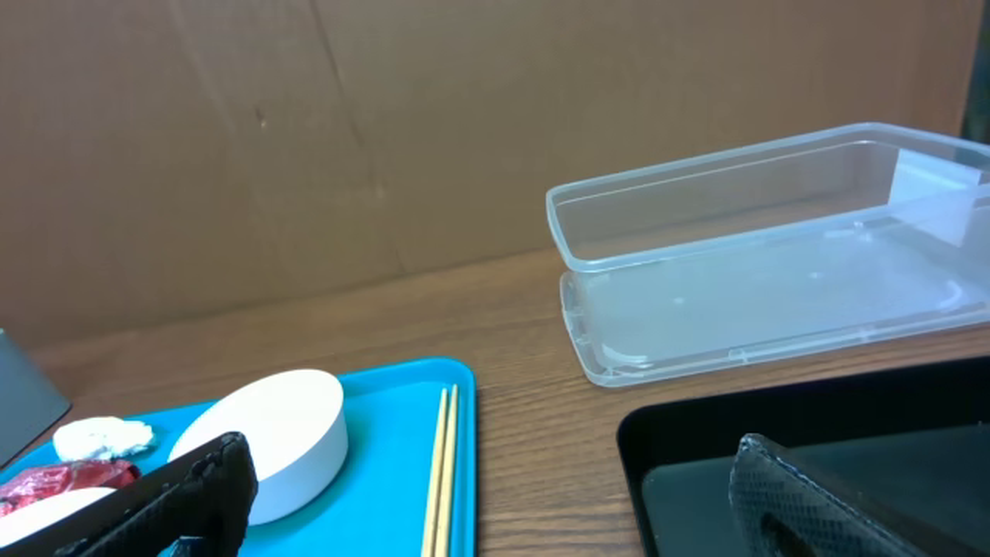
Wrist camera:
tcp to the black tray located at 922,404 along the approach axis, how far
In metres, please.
0.156 m or so.
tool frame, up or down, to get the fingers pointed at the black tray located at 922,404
Go down.
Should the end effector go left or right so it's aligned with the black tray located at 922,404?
Right, as far as I can tell.
